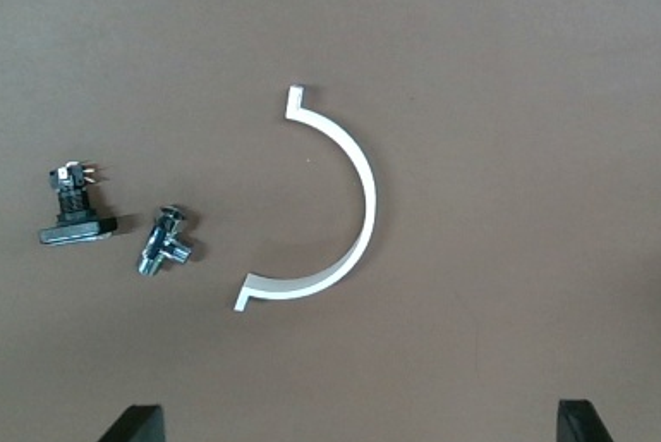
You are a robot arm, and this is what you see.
**Question:** Side offset from my fingertips to the white curved strip?
**Answer:** 11.6 cm left.

**Question:** How far is the white curved strip from me, looking through this camera?
**Answer:** Approx. 56.4 cm.

